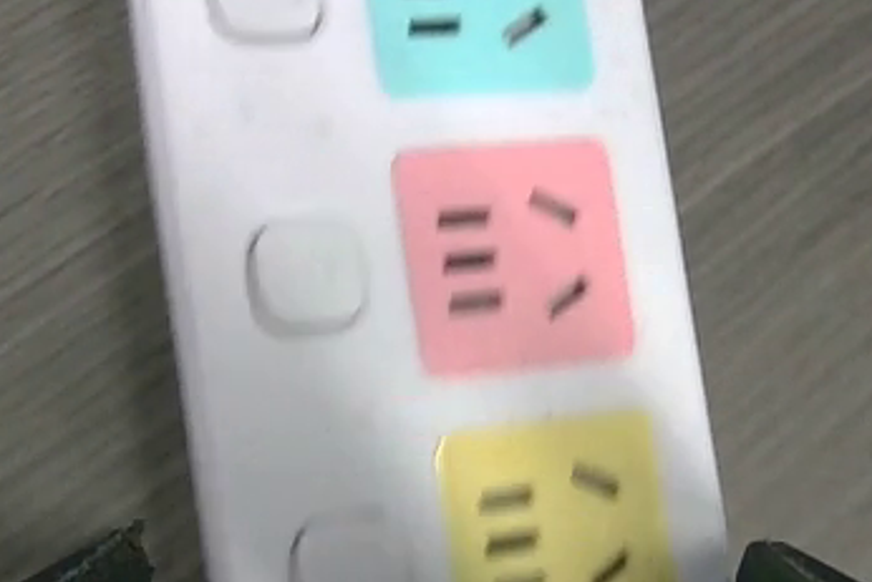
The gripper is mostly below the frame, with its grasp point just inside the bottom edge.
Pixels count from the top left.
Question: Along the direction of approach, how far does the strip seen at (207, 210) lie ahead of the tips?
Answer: about 0.026 m

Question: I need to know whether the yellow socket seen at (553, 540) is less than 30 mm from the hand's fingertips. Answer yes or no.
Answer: yes

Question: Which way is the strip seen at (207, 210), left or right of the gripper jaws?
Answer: left

